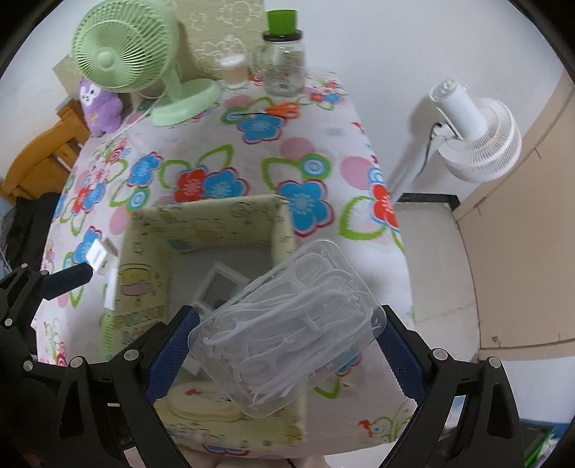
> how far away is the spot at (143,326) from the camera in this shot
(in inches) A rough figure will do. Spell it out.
Seven inches.
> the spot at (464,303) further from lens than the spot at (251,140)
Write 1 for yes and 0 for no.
1
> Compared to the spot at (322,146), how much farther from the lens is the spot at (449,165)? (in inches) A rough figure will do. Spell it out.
Five inches.
